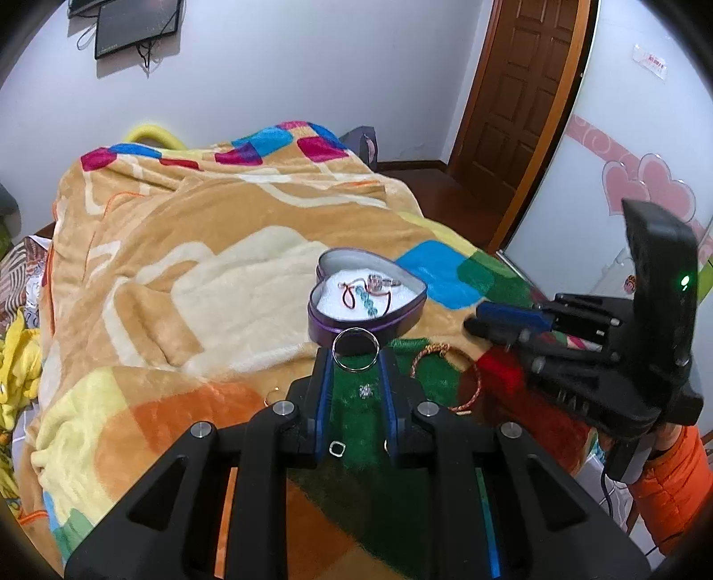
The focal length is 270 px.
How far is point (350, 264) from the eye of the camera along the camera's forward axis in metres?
0.26

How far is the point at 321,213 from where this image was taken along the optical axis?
343 mm

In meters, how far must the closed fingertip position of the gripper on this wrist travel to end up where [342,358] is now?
0.08

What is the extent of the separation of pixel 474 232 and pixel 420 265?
141.0 centimetres

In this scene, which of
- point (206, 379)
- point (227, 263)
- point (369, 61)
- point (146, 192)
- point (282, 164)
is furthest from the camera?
point (369, 61)

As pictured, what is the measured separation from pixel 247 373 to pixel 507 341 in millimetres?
183

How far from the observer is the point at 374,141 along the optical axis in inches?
53.09

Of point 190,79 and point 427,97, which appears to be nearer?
point 190,79

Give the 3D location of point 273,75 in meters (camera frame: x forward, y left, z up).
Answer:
(1.009, 0.411, 1.046)

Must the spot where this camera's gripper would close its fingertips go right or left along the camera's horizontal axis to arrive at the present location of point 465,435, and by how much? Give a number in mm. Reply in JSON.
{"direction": "right", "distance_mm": 31}

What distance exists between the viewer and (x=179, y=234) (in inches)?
10.29

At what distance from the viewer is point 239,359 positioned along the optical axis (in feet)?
0.63

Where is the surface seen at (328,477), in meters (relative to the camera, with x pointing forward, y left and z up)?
(0.140, 0.018, -0.117)

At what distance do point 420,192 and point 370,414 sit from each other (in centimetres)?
179.3

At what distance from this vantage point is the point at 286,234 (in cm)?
30.4

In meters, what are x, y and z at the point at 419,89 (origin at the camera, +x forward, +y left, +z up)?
(1.465, -0.419, 1.337)

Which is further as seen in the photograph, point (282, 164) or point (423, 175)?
point (423, 175)

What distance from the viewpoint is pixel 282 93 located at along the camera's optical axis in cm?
110.8

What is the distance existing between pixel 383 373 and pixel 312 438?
0.04 metres

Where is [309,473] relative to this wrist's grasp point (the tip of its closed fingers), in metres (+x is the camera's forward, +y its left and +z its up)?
(0.007, 0.029, -0.078)

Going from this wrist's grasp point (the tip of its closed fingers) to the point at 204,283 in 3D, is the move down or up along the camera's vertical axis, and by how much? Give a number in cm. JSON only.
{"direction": "up", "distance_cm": 3.8}

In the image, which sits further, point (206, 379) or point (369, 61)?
point (369, 61)

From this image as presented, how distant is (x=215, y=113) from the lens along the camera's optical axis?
100.1 cm

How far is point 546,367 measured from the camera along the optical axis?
11.4cm

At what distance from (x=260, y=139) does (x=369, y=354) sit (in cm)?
67.1

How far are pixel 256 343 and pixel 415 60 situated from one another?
1887mm

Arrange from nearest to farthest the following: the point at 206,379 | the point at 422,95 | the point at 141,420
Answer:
the point at 141,420
the point at 206,379
the point at 422,95
